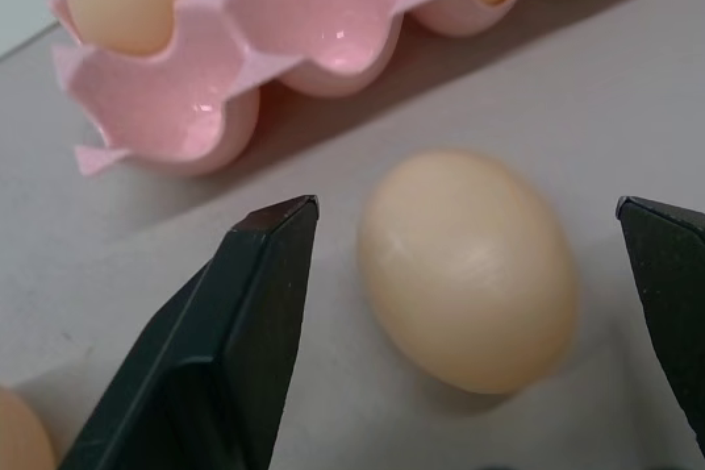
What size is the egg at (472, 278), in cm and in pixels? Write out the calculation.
Real size ≈ 4.6 cm
Edge pixels: (406, 159), (531, 383)
Apparent size = √((531 − 406)² + (383 − 159)²) = 257 px
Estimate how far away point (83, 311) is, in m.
0.12
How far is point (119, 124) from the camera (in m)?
0.14
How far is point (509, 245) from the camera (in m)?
0.09
